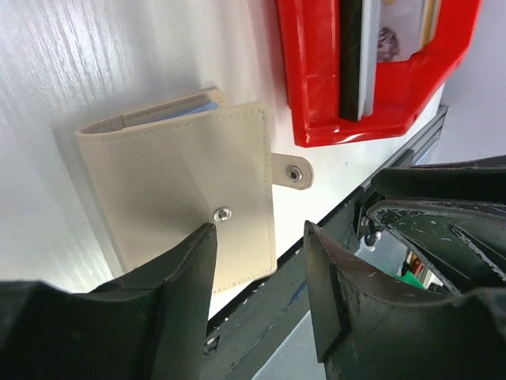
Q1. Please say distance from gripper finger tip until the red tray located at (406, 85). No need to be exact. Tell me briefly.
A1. Approximately 0.16 metres.

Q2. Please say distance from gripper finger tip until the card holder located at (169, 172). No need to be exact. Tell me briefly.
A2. Approximately 0.05 metres.

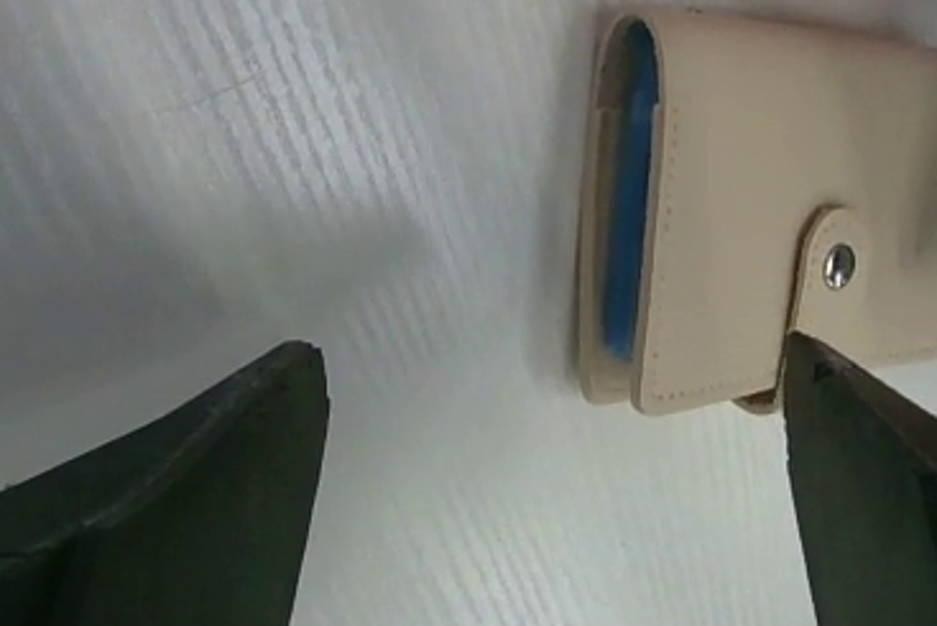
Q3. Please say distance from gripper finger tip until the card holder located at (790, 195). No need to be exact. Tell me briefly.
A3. Approximately 0.08 metres.

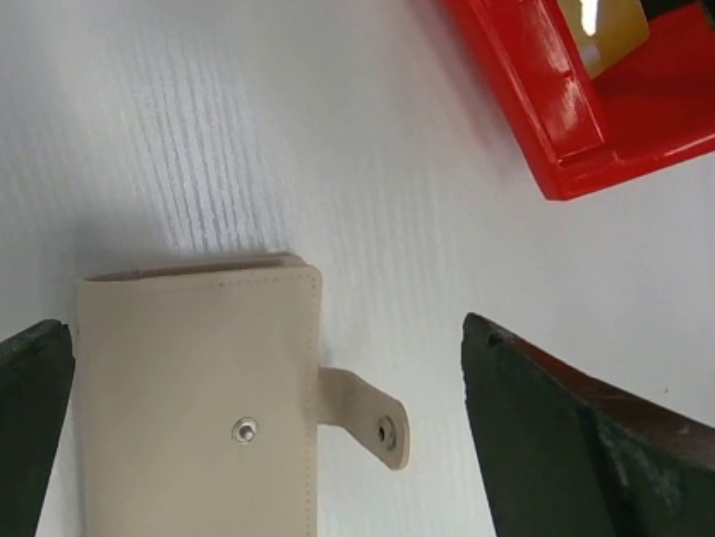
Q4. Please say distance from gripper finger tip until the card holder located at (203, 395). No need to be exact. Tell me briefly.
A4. Approximately 0.06 metres.

